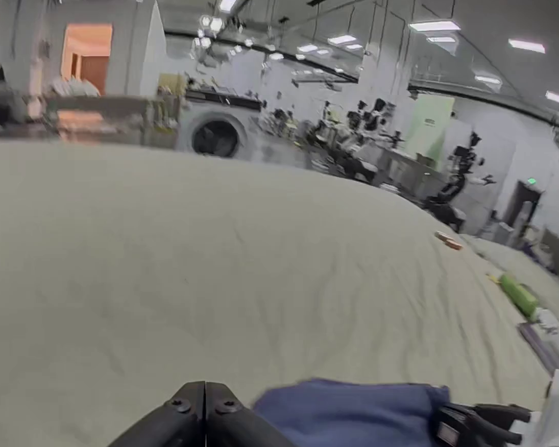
Question: From where this photo was taken, how far away is the spot at pixel [213, 233]?
Answer: Approx. 47.2 cm

Question: Check whether the spot at pixel [444, 188] lies at a greater depth than the spot at pixel [190, 207]. (yes/no)
Answer: Yes

Question: From the camera, how far is the spot at pixel [402, 66]?
Answer: Approx. 658.3 cm

